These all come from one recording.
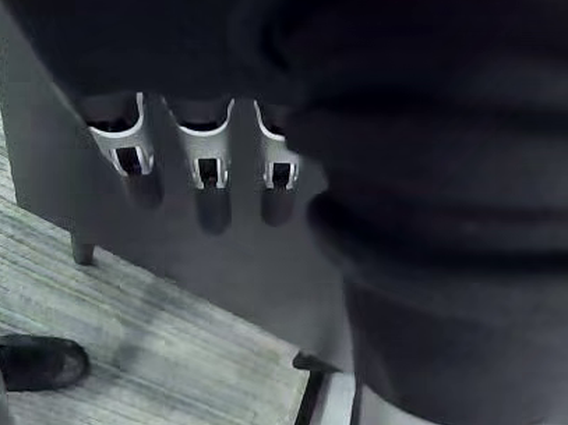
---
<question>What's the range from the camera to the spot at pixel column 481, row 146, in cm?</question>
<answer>4.9 centimetres.</answer>
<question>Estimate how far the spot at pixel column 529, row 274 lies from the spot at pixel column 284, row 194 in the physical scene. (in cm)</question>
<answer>11.9 centimetres.</answer>
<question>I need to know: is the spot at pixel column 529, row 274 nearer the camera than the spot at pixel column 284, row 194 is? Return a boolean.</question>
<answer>True</answer>
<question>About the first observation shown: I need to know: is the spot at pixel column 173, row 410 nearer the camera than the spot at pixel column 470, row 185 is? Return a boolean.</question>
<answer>False</answer>
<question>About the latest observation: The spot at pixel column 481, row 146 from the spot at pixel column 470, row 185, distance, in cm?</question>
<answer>0.5 centimetres.</answer>
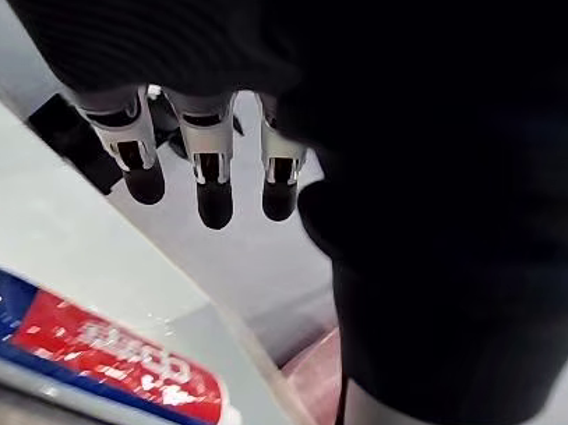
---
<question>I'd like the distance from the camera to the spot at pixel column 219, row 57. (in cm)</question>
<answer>6.6 centimetres.</answer>
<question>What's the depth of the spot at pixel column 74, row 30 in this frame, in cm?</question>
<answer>6.8 centimetres.</answer>
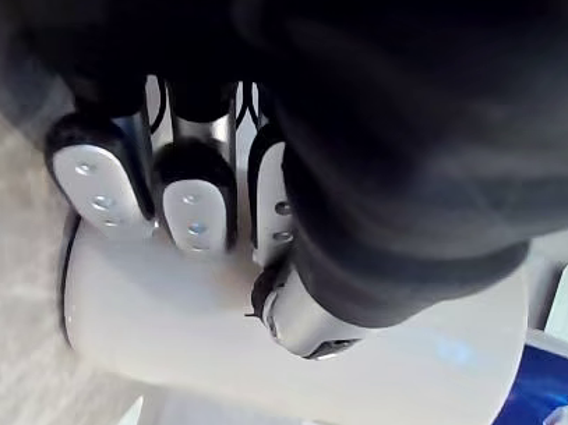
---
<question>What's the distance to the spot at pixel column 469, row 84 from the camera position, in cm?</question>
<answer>4.8 centimetres.</answer>
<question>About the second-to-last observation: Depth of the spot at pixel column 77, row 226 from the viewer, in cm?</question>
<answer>43.1 centimetres.</answer>
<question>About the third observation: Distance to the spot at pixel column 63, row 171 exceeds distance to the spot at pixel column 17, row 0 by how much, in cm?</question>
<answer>2.5 centimetres.</answer>
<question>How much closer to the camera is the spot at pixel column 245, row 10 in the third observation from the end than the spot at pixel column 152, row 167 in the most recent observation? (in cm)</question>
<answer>4.4 centimetres.</answer>
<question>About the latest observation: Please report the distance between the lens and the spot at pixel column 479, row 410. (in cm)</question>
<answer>13.5 centimetres.</answer>
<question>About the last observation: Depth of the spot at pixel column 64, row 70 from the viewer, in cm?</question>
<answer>8.0 centimetres.</answer>
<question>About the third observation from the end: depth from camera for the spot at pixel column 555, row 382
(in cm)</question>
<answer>6.3 centimetres.</answer>
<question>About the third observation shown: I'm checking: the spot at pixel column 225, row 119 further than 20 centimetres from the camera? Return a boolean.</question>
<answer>False</answer>
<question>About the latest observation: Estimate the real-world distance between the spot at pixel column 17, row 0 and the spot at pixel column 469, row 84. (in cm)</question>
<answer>6.5 centimetres.</answer>
